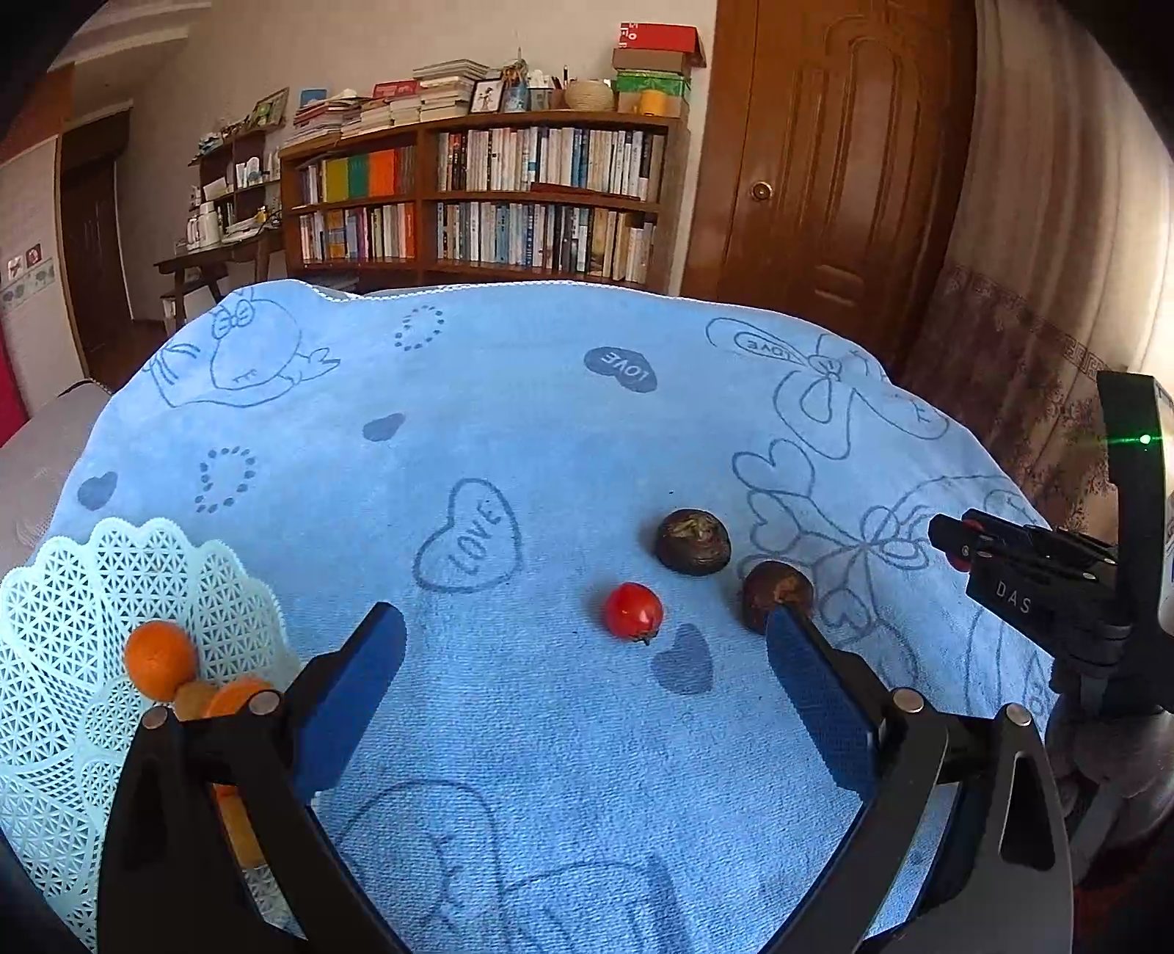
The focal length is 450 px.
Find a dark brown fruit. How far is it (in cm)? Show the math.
Position in the image: (690, 538)
Endpoints: (693, 509), (693, 574)
Size in the image = 574 - 509 = 65 px
Real size ≈ 3.5 cm
Depth = focal length * real size / size in the image = 450 * 3.5 / 65 = 24.2 cm
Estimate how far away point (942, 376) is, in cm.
87.8
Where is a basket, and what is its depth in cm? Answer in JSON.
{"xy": [210, 597], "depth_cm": 15.2}
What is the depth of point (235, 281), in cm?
201.5
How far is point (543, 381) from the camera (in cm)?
36.5
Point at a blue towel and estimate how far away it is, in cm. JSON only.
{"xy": [478, 459], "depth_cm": 28.3}
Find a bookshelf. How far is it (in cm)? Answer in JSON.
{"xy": [422, 197], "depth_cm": 123.6}
